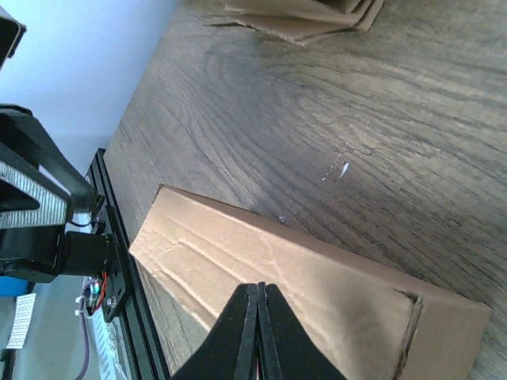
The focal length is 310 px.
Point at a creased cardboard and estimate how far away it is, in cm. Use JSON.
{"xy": [384, 324], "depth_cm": 9.0}
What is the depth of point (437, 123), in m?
0.183
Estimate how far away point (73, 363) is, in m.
0.486
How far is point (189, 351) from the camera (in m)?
0.294
